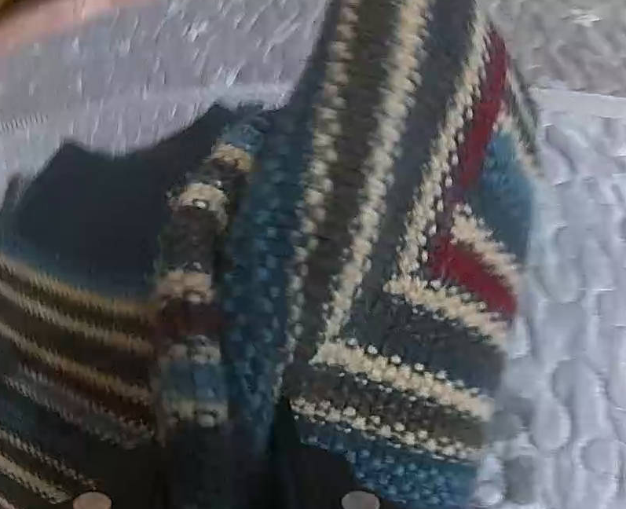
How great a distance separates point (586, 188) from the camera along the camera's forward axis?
21.7 cm

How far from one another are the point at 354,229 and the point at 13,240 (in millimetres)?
290

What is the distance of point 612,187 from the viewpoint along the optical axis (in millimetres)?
213

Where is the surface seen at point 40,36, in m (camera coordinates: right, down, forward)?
(-0.332, -0.291, 0.499)

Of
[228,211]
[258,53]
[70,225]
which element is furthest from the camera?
[258,53]

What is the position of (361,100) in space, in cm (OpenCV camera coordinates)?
(1.2, -3.6, 10.9)

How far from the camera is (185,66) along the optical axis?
351 mm

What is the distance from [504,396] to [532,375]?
0.02 metres

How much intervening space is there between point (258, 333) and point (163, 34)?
37.7 cm

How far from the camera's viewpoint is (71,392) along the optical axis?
24.1 cm

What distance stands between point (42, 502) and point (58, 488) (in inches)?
0.68

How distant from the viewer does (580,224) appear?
8.32 inches

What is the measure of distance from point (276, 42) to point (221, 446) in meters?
0.31

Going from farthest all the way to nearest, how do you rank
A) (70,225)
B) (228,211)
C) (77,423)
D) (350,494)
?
(70,225), (77,423), (228,211), (350,494)

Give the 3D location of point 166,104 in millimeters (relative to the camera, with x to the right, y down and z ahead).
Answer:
(-106, -115, 338)

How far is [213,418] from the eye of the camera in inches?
3.28

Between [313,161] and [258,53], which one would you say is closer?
[313,161]

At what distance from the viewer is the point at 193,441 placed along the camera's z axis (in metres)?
0.08

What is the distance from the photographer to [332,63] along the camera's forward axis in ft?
0.36

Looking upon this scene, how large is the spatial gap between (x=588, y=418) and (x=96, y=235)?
0.28m

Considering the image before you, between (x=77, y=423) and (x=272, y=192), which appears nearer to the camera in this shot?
(x=272, y=192)

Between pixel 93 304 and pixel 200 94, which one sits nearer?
pixel 93 304

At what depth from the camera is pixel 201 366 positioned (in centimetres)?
8.7
